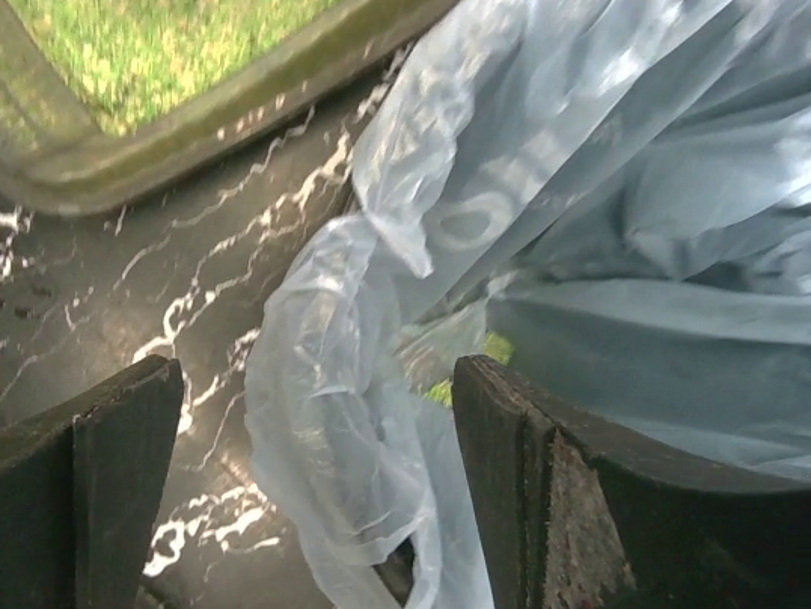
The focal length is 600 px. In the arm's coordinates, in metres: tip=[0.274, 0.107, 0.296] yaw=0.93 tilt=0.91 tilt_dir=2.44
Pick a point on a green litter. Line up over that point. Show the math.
Green litter: pixel (142, 17)
Where the gripper would land: (295, 353)
Error right in the image ≈ -0.095 m
Error up in the image ≈ 0.214 m
Image right, in the arm's axes = (cos(yaw), sin(yaw)) = (cos(0.93), sin(0.93)) = (0.598, 0.802)
Image up, in the arm's axes = (-sin(yaw), cos(yaw)) = (-0.802, 0.598)
Move = error right · image right + error up · image up = -0.095 · (0.598, 0.802) + 0.214 · (-0.802, 0.598) = (-0.228, 0.052) m
Goal = tip + move = (0.274, 0.107) + (-0.228, 0.052) = (0.046, 0.159) m
Length of the move = √((-0.228)² + 0.052²) = 0.234 m
Lined up to begin with (within 0.02 m)? 0.234 ≥ 0.02, so no
